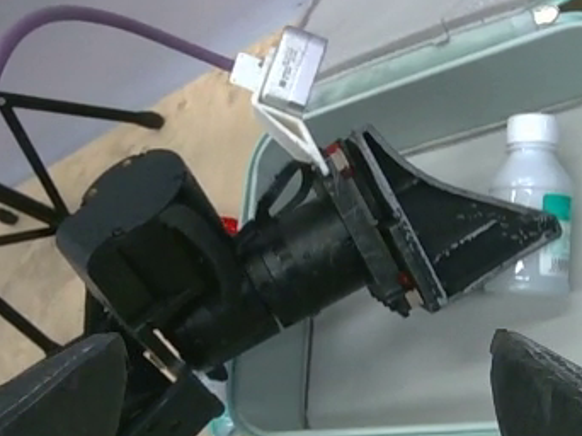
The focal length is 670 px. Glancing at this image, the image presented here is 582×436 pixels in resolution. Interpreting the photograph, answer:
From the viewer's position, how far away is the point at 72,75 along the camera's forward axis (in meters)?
0.725

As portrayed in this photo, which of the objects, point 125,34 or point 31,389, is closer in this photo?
point 31,389

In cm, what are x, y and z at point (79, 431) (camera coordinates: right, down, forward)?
(-3.8, 3.9, 11.9)

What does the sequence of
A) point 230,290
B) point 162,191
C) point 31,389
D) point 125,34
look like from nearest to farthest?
point 31,389
point 162,191
point 230,290
point 125,34

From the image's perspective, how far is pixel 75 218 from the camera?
1.003 ft

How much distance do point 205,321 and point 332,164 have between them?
0.327 ft

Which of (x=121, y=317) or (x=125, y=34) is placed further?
(x=125, y=34)

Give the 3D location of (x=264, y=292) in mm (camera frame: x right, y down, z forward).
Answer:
(-13, 37, 336)

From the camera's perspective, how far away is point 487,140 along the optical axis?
0.455m

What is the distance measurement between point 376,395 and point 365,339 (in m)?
0.040

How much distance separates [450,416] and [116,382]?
0.295 meters

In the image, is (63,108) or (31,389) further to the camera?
(63,108)

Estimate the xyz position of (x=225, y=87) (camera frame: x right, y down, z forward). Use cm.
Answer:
(-6.4, -12.6, 66.7)

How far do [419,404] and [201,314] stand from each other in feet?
0.536

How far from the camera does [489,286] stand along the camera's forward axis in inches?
15.64

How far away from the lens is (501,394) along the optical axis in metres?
0.137

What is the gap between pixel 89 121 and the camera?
76.3cm

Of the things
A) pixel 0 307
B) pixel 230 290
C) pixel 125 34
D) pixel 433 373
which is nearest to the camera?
pixel 230 290

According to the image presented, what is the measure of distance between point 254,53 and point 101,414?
1.868 ft

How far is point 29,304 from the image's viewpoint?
0.726 m

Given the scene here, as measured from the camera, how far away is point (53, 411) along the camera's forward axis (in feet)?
0.354

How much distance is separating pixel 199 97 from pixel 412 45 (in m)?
0.314

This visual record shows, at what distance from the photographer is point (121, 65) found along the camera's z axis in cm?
71.5
